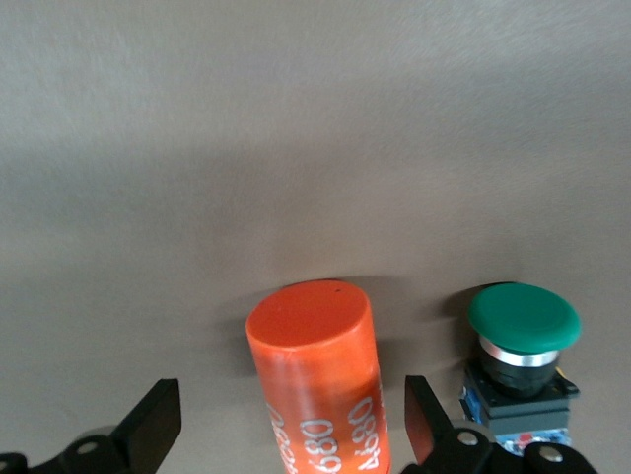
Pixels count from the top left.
Q1. Estimate the camera's range to the surface at [245, 254]. Give it in cm. Reply in plain English.
A1. Seen from the camera, the surface at [245, 254] lies at a depth of 15.3 cm.

Q2. The orange cylinder — depth? Give it in cm. Reply in plain English. If something is missing from the image, reply skip.
A2. Looking through the camera, the orange cylinder is about 12.5 cm away.

